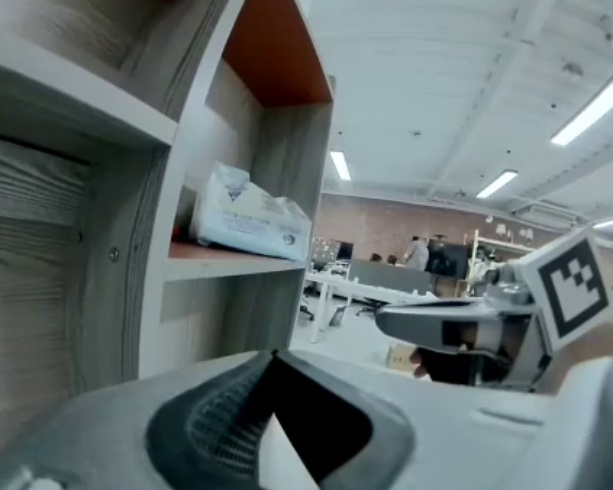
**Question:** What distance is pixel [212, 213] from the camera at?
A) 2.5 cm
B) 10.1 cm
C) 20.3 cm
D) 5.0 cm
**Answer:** C) 20.3 cm

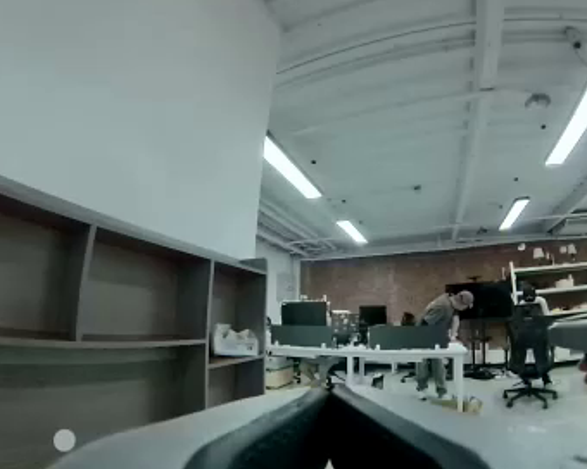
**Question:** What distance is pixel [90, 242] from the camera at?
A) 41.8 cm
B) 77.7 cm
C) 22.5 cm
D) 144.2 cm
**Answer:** A) 41.8 cm

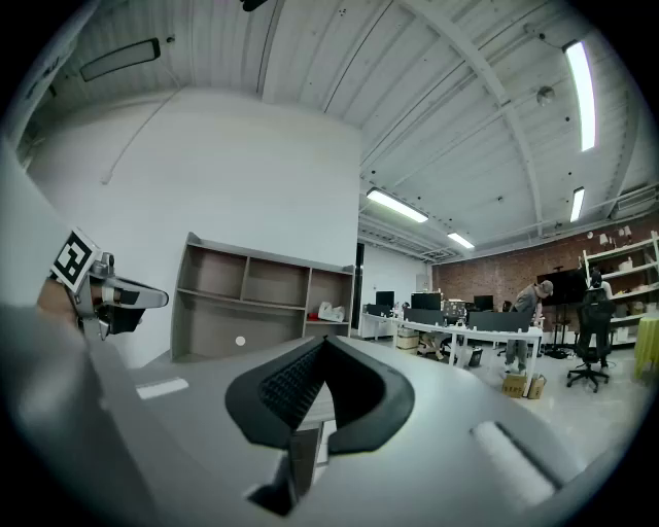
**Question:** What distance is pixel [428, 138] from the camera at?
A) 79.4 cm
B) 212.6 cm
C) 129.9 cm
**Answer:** C) 129.9 cm

